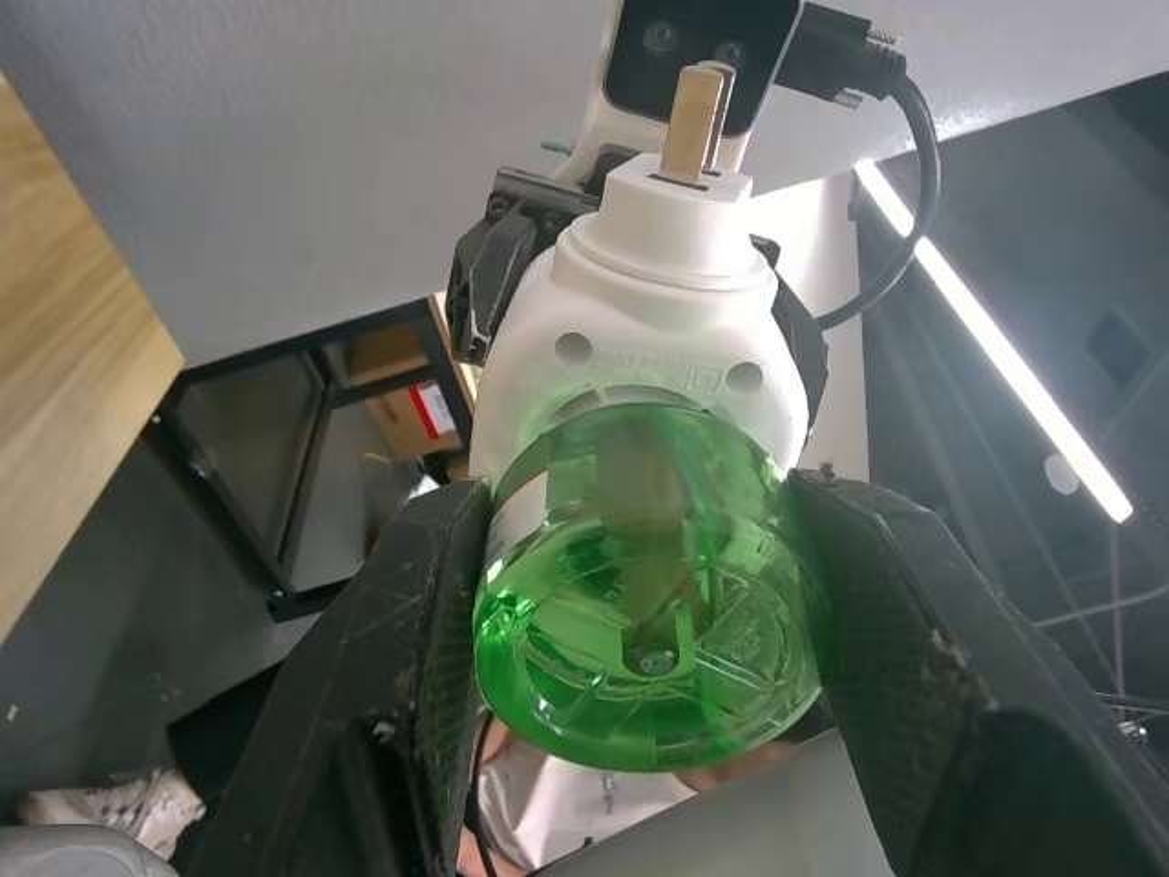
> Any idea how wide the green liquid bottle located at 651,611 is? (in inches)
1.5in
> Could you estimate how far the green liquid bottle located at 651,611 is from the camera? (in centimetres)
8.2cm
